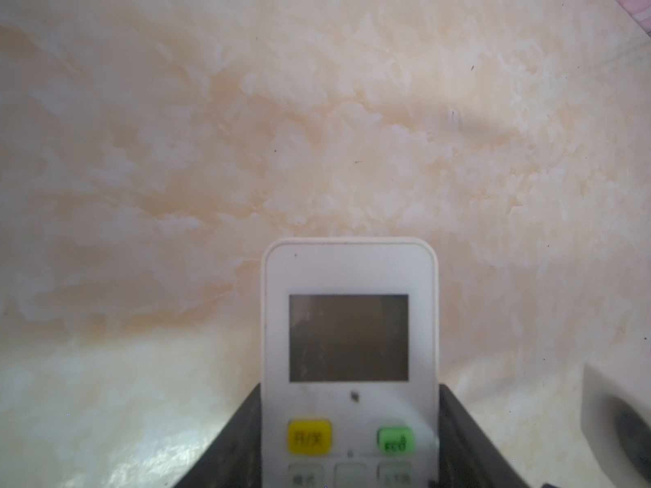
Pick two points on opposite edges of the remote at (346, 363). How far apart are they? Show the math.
Actual span ≈ 5.3 cm
Opposite edges: (261, 363), (438, 363)
Apparent span = 438 − 261 = 177 px
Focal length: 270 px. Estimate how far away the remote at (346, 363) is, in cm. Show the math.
Distance from the camera = focal length × actual span ÷ apparent span = 270 × 5.3 ÷ 177 = 8.1 cm
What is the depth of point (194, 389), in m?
0.134
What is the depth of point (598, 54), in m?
0.339
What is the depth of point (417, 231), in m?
0.202
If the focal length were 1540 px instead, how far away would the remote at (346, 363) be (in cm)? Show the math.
Distance from the camera = focal length × actual span ÷ apparent span = 1540 × 5.3 ÷ 177 = 46.1 cm
